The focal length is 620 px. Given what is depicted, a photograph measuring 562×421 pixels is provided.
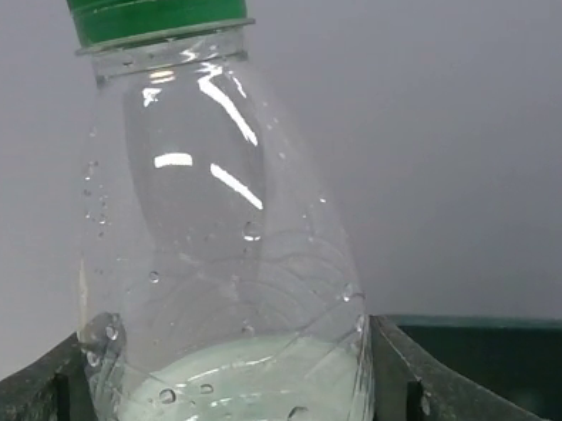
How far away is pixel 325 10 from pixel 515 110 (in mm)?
167

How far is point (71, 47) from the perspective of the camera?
403 millimetres

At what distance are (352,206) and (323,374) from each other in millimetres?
388

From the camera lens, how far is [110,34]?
0.106 meters

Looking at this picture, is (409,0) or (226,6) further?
(409,0)

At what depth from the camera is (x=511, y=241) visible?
0.532 meters

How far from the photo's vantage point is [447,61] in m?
0.444

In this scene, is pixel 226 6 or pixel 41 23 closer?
pixel 226 6

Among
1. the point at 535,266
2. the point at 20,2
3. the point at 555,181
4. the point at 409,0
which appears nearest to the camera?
the point at 20,2

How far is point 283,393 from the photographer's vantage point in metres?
0.108

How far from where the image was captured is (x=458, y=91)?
457 millimetres

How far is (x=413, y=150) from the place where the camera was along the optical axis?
0.476 meters

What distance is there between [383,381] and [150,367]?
4.7cm

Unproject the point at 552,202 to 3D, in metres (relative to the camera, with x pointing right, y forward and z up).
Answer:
(0.226, 0.518, 0.006)

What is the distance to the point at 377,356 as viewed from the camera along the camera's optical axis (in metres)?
0.127

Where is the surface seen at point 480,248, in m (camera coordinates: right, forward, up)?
(0.171, 0.532, -0.033)

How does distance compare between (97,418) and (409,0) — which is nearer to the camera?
(97,418)

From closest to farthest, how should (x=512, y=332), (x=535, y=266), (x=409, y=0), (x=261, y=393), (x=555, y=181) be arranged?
(x=261, y=393), (x=409, y=0), (x=512, y=332), (x=555, y=181), (x=535, y=266)

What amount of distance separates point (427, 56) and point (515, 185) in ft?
0.458

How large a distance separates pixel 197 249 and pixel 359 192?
1.282 feet

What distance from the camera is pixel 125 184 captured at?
107 mm

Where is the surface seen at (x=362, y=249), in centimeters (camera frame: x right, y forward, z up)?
(6.8, 51.9, -3.3)

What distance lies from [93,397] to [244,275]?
0.126ft
